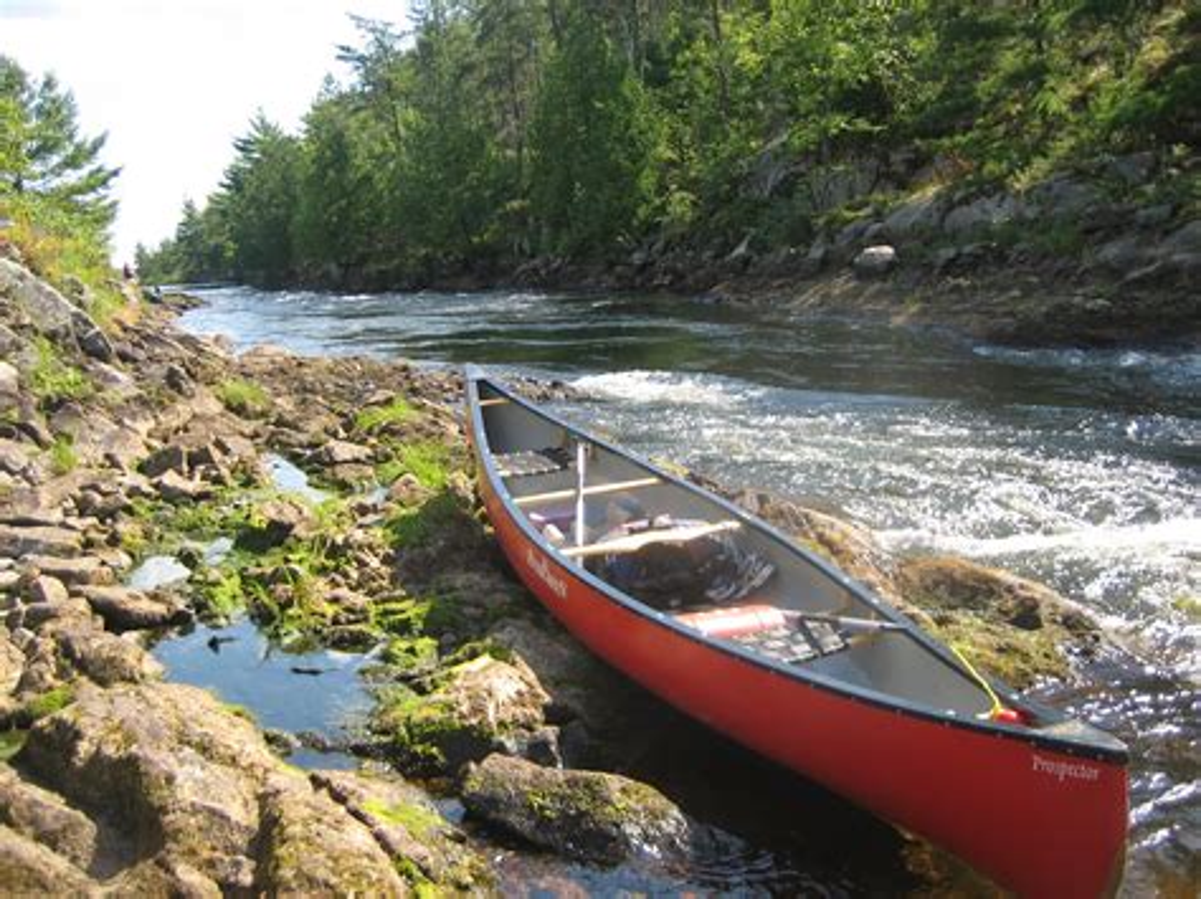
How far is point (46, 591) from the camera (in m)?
7.30
